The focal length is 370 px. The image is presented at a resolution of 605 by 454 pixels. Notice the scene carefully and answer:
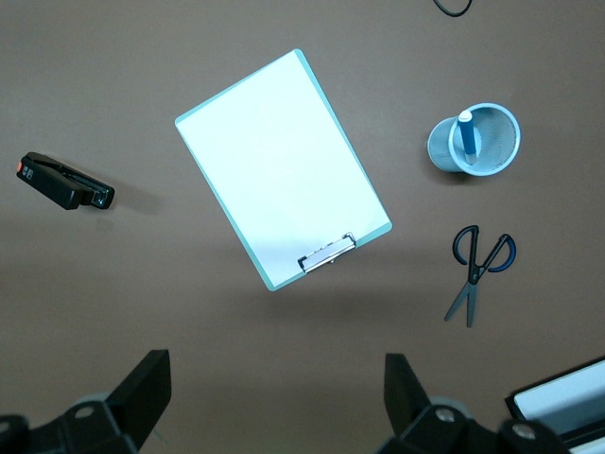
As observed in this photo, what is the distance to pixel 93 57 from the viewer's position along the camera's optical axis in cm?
55.7

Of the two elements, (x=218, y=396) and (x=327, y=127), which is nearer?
(x=327, y=127)

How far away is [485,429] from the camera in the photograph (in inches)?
4.20

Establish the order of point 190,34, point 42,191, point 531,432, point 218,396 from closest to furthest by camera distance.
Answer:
point 531,432 → point 42,191 → point 190,34 → point 218,396

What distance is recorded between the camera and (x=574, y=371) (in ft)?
1.914

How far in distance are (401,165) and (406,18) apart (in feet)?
0.700

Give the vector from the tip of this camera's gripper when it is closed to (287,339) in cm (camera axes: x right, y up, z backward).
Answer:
(-1.7, -12.2, -43.9)

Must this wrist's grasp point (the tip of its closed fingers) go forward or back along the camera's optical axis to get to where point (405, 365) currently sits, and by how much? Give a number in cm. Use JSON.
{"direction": "back", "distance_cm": 2.9}

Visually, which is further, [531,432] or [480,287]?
[480,287]

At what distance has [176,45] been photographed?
55.0 centimetres

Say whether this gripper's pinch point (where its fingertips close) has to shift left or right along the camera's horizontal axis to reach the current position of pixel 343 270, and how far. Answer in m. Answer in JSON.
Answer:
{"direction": "right", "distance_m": 0.073}

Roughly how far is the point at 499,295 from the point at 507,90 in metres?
0.315

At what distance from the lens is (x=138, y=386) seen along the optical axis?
4.77 inches

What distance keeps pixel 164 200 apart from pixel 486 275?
52.5 cm

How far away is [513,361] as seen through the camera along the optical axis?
0.592 metres

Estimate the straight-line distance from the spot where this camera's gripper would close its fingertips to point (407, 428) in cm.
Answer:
7.0

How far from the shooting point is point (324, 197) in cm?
56.8

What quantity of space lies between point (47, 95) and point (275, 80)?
35.9cm

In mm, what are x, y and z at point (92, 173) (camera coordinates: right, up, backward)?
(-340, 88, -580)

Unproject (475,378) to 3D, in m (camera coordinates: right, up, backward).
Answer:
(0.282, -0.247, -0.598)

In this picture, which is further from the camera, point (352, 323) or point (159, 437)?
point (159, 437)

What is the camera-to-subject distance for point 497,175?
55.6 cm

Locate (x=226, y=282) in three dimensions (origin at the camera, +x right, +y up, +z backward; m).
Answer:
(-0.127, -0.087, -0.594)

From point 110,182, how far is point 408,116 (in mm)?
478

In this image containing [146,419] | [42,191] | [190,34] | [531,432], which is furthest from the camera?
[190,34]

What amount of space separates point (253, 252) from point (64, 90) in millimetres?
388

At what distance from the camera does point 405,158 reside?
55.9cm
